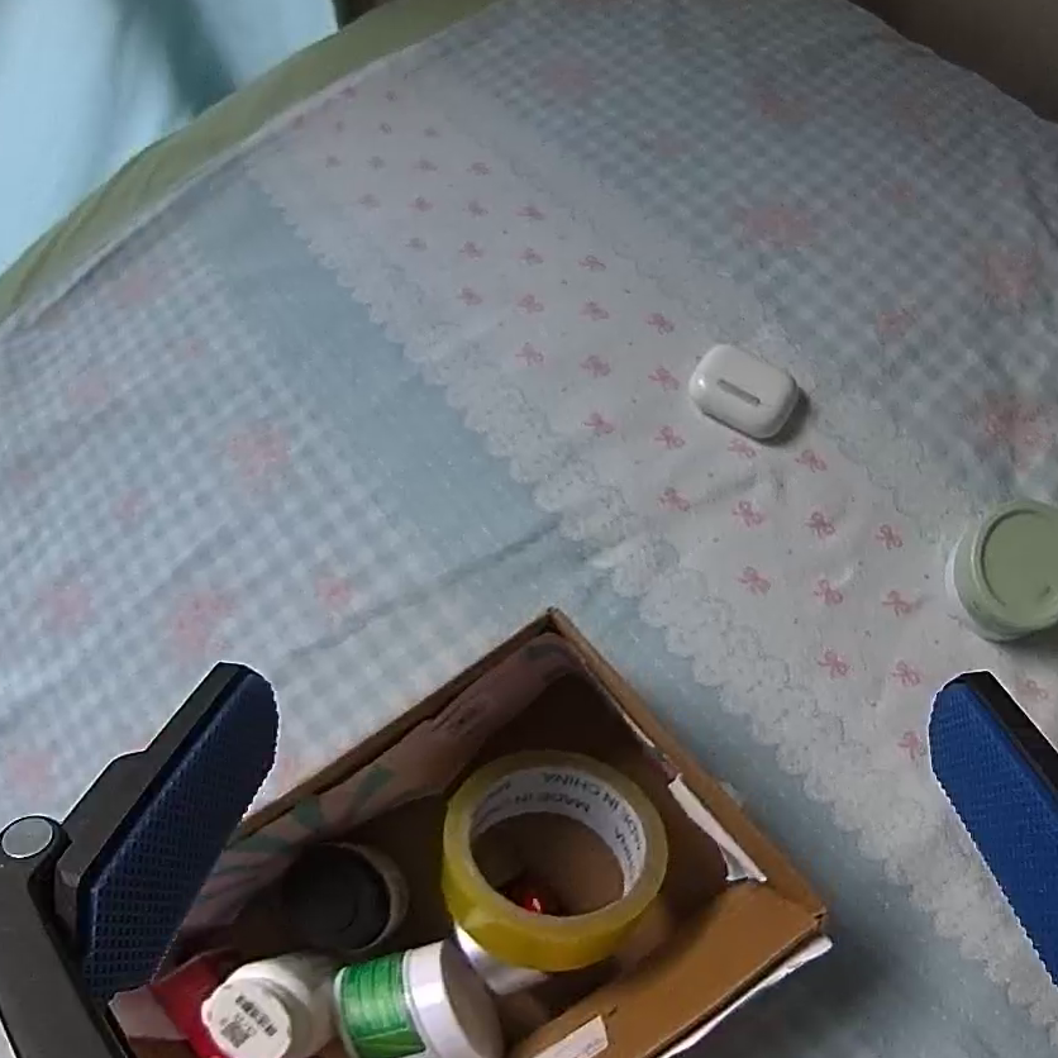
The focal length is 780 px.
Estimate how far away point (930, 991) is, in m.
0.292
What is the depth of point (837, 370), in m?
0.440
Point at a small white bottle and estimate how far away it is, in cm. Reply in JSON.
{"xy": [266, 1009], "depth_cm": 22.6}
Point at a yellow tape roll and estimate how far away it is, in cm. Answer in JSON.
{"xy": [557, 863], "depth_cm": 33.7}
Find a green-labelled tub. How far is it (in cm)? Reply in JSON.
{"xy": [418, 1009], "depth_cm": 25.7}
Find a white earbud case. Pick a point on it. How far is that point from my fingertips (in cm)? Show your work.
Where the fingertips would meet: pixel (604, 656), depth ≈ 13.1 cm
White earbud case: pixel (747, 391), depth ≈ 42.0 cm
Ahead = object depth - fingertip depth = 42.0 - 13.1 = 28.9 cm
Right of the fingertips ≈ 7.8 cm
Down from the fingertips ≈ -6.9 cm
Straight-line distance = √(ahead² + right² + down²) = √(28.9² + 7.8² + (-6.9)²) = 30.7 cm
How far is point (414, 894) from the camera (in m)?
0.332
